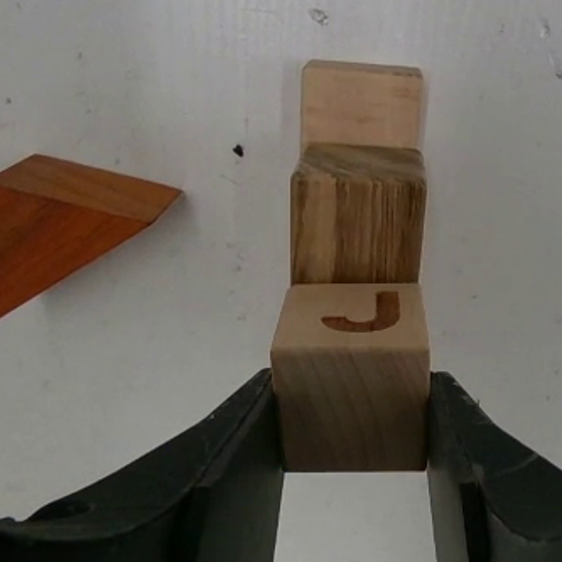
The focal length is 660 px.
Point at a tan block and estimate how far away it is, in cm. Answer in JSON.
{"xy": [350, 355], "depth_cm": 12.2}
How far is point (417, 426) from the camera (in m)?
0.13
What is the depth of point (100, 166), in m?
0.18
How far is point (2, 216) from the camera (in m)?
0.16
